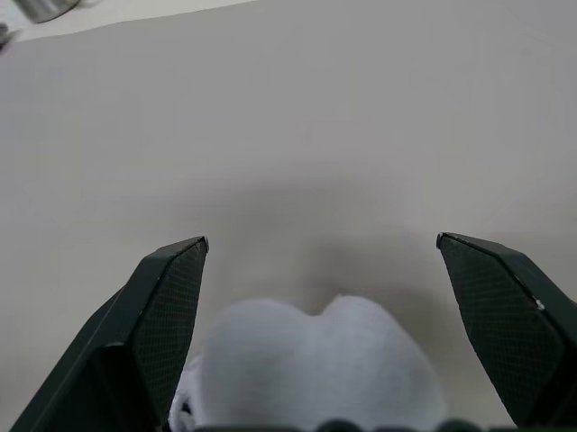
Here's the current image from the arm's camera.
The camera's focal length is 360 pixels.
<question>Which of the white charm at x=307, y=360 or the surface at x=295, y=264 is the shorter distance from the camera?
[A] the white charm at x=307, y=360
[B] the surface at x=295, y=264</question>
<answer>[A]</answer>
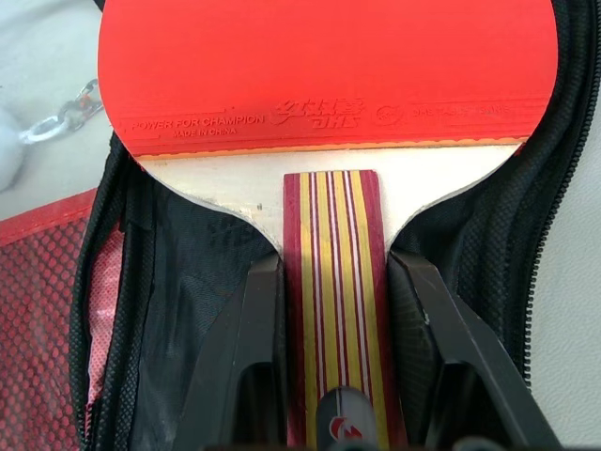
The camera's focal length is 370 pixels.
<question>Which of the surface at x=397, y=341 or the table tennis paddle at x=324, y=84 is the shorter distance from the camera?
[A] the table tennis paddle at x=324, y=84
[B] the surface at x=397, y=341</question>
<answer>[B]</answer>
